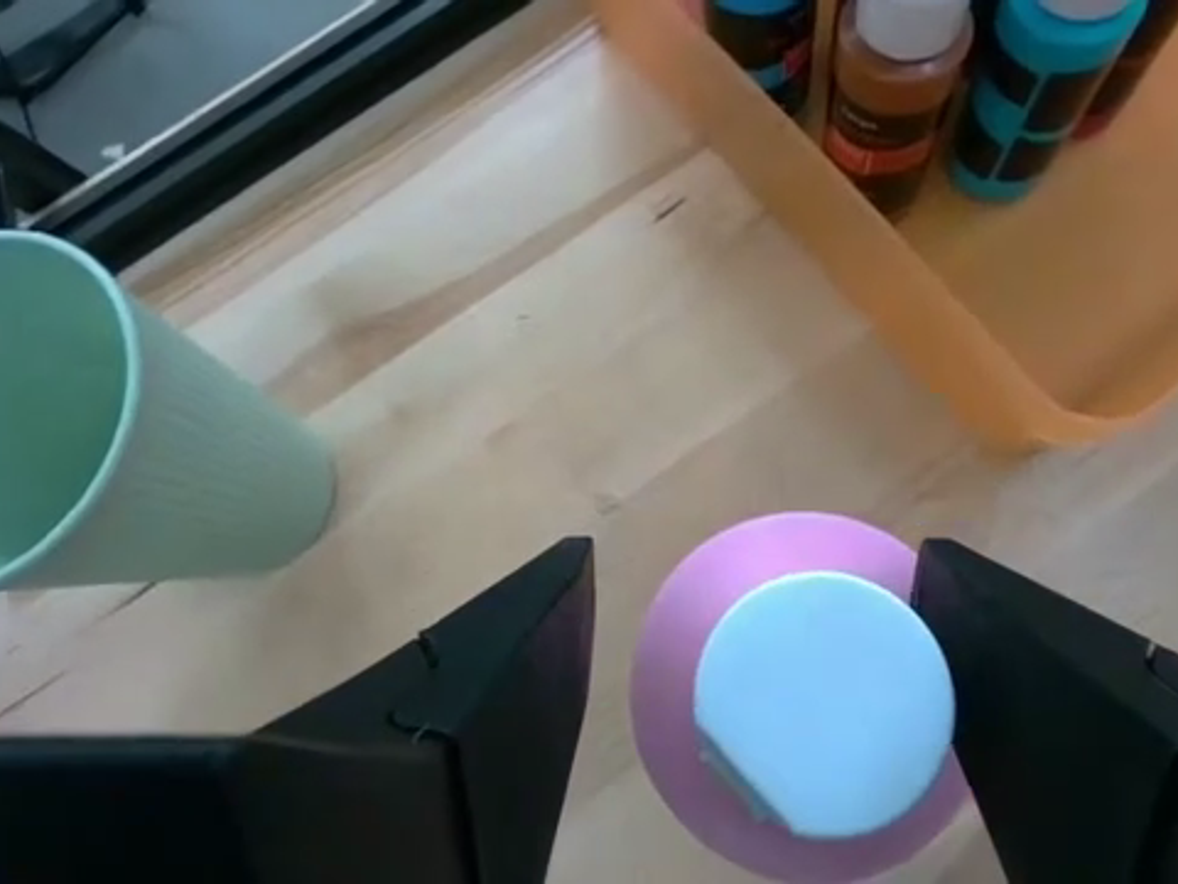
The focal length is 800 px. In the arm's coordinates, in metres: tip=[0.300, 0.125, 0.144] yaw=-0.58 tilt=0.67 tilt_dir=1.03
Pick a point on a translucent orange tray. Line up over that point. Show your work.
Translucent orange tray: at (1117, 295)
Going straight down, the gripper lands at: (753, 587)
Error right in the picture ≈ 0.123 m
Error up in the picture ≈ 0.107 m
Picture right, in the arm's axes = (cos(yaw), sin(yaw)) = (cos(-0.58), sin(-0.58)) = (0.836, -0.548)
Picture up, in the arm's axes = (-sin(yaw), cos(yaw)) = (0.548, 0.836)
Move = error right × picture right + error up × picture up = 0.123 × (0.836, -0.548) + 0.107 × (0.548, 0.836) = (0.161, 0.022) m
New position = tip + move = (0.300, 0.125) + (0.161, 0.022) = (0.461, 0.147) m
Distance to move = √(0.161² + 0.022²) = 0.162 m
Lined up before the move (within 0.02 m)? 0.162 ≥ 0.02, so no
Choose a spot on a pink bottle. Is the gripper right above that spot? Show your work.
Pink bottle: at (803, 701)
Going straight down, the gripper lands at: (753, 587)
Error right in the picture ≈ 0.003 m
Error up in the picture ≈ -0.016 m
Picture right, in the arm's axes = (cos(yaw), sin(yaw)) = (cos(-0.58), sin(-0.58)) = (0.836, -0.548)
Picture up, in the arm's axes = (-sin(yaw), cos(yaw)) = (0.548, 0.836)
Move = error right × picture right + error up × picture up = 0.003 × (0.836, -0.548) + (-0.016) × (0.548, 0.836) = (-0.006, -0.015) m
New position = tip + move = (0.300, 0.125) + (-0.006, -0.015) = (0.294, 0.110) m
Distance to move = √((-0.006)² + (-0.015)²) = 0.016 m
Lined up (within 0.02 m)? 0.016 < 0.02, so yes
